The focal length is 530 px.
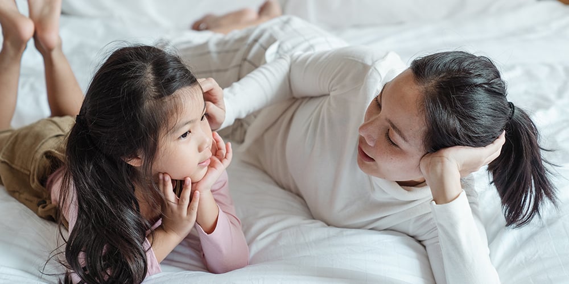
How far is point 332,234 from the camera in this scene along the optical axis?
1001 mm

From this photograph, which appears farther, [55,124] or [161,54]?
[55,124]

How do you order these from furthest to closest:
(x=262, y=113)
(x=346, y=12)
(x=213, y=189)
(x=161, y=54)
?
(x=346, y=12) > (x=262, y=113) > (x=213, y=189) > (x=161, y=54)

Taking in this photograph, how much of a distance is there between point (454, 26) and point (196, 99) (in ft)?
4.21

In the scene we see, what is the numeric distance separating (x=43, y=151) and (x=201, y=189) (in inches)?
15.4

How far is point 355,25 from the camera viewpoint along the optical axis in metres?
1.92

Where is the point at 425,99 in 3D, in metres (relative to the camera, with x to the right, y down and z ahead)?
(0.21, -0.06, 0.78)

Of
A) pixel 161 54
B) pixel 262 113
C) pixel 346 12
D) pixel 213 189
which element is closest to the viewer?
pixel 161 54

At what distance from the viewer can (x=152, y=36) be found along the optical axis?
1.66 metres

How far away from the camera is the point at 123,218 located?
852 mm

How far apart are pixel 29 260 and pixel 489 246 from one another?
83cm

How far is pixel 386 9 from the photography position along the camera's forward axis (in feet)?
6.20

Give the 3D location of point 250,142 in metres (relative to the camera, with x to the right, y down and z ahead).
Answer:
(-0.08, 0.00, 1.27)

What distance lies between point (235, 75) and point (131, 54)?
57 centimetres

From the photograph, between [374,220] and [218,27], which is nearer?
[374,220]

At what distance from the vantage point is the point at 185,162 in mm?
828

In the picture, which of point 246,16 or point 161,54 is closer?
point 161,54

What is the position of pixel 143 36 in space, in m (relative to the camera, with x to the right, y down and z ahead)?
(-0.44, -0.33, 1.64)

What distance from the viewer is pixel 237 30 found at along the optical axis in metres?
1.60

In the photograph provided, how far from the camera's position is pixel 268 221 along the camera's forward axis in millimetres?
1058

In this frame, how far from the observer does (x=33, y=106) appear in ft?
4.57

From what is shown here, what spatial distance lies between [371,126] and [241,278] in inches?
12.7

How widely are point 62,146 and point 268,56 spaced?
0.52 m
